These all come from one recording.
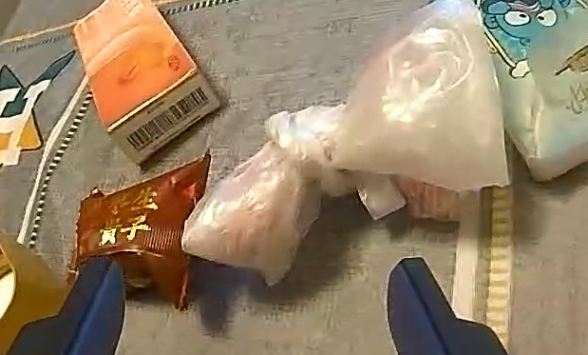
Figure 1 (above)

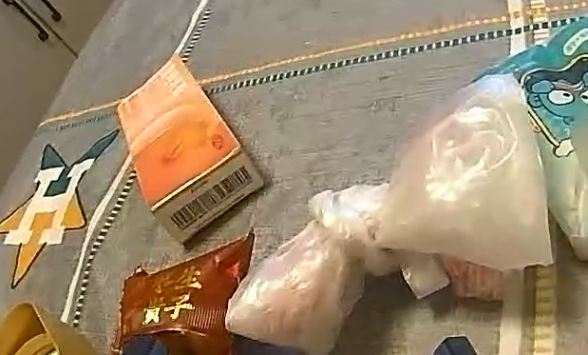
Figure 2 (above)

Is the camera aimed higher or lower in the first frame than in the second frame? Lower.
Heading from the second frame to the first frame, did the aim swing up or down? Down.
